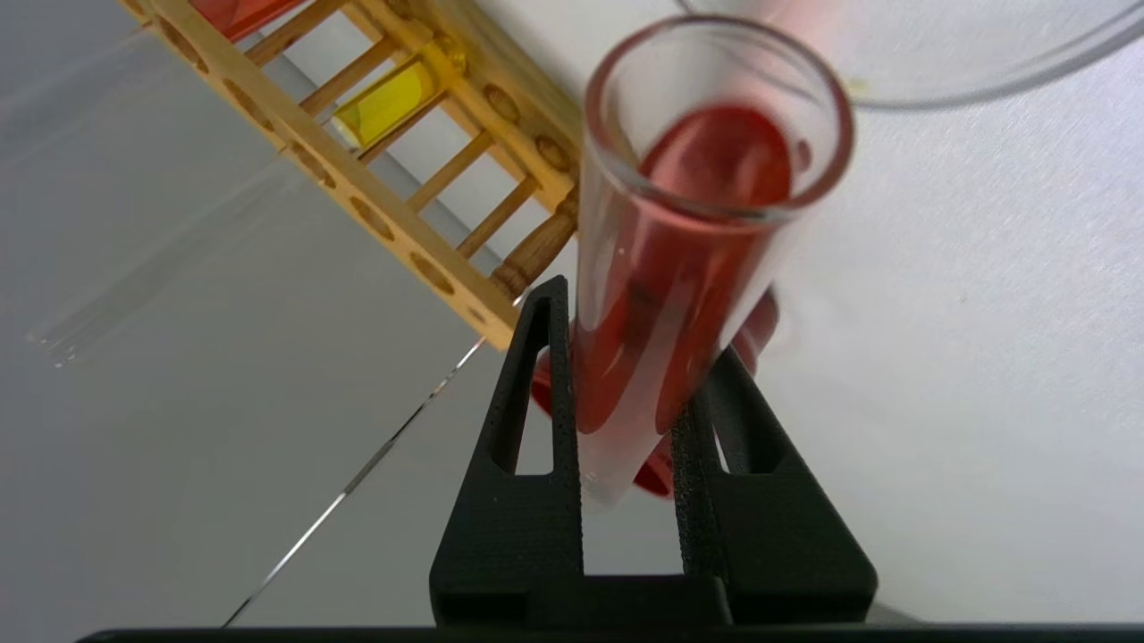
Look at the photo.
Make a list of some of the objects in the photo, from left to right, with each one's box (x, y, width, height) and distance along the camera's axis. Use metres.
1. wooden test tube rack: [120, 0, 460, 350]; 0.245 m
2. yellow liquid test tube: [332, 36, 135, 113]; 0.221 m
3. clear glass dish: [677, 0, 467, 109]; 0.136 m

